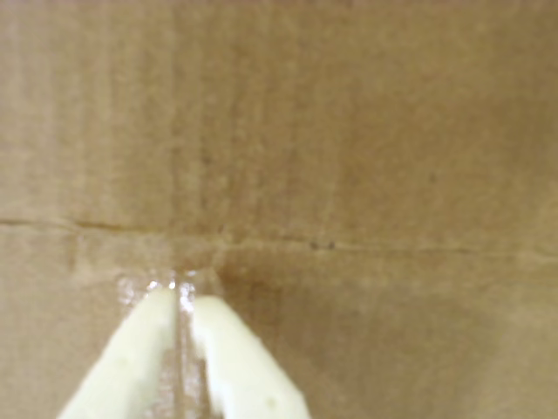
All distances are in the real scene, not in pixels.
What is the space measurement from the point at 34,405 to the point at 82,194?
0.112 ft

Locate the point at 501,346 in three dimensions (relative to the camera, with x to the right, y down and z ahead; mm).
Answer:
(33, 23, 115)

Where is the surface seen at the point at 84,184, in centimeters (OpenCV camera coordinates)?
(-2.8, -0.2, 10.6)

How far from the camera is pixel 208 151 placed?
0.105m

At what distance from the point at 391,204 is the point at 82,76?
0.152 feet

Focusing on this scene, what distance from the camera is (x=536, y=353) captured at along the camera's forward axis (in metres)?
0.115

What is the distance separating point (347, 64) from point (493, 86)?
2.0 cm

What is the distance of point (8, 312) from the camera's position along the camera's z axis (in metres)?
0.110

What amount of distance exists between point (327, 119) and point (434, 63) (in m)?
0.016

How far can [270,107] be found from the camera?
0.103 m

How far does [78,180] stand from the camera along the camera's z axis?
10.5 centimetres

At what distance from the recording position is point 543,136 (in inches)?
4.17

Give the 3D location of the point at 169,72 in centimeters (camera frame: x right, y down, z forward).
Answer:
(-1.5, -1.7, 10.2)

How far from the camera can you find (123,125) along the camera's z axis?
10.4 cm

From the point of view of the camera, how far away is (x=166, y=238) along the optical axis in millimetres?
108

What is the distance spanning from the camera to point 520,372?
0.116 metres
